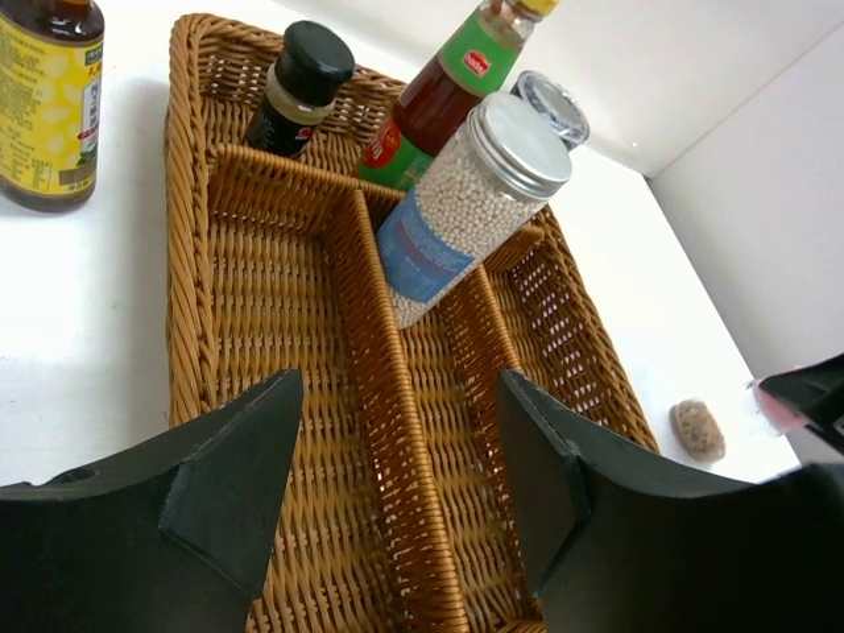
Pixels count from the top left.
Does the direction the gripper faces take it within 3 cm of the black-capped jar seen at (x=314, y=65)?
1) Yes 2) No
2) No
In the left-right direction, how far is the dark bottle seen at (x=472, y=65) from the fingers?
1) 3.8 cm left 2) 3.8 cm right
2) 3.8 cm right
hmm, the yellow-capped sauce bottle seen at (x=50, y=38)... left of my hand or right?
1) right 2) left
2) left
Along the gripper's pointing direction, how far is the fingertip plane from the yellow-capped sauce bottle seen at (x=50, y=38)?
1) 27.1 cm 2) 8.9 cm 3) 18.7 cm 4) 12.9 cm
4) 12.9 cm
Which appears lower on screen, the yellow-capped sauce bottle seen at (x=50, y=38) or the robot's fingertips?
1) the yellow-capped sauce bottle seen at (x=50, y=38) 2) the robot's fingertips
2) the robot's fingertips
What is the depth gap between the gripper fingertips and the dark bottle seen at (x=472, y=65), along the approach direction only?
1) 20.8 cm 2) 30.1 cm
1) 20.8 cm
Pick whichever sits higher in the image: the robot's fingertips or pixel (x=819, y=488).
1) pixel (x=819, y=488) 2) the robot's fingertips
2) the robot's fingertips
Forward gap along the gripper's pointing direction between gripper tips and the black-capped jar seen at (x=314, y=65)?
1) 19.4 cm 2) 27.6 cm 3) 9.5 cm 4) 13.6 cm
1) 19.4 cm
